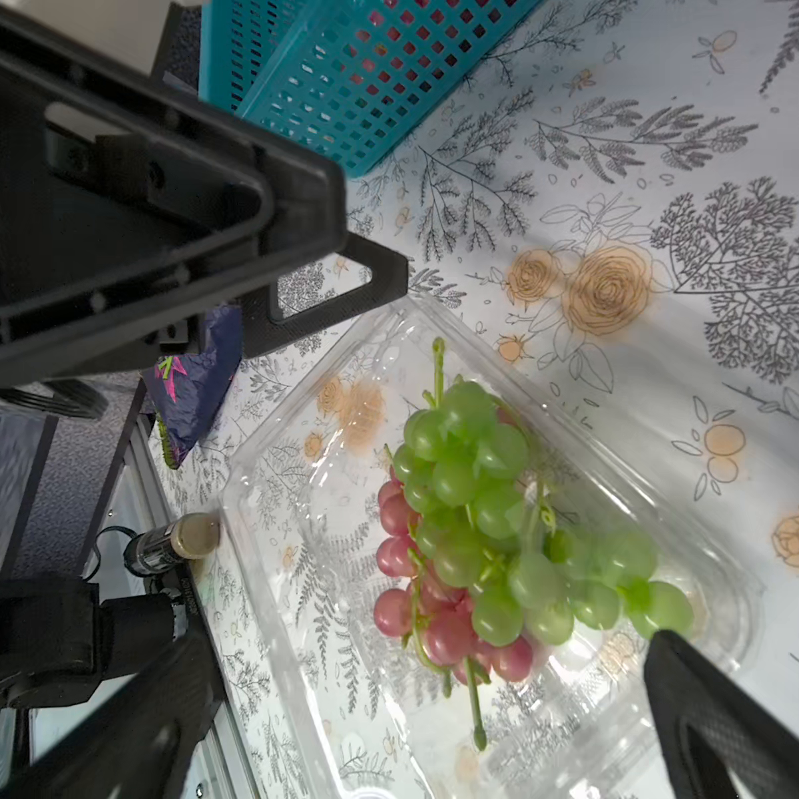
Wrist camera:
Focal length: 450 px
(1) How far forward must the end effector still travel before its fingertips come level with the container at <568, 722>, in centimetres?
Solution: 5.1 cm
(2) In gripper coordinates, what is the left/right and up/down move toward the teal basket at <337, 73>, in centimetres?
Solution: 5.0 cm to the left and 13.1 cm up
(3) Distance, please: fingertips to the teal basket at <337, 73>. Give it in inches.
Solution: 11.1 in
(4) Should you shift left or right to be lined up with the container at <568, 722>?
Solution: Right
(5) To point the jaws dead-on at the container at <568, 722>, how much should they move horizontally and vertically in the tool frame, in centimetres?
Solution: 6.1 cm to the right and 10.9 cm down
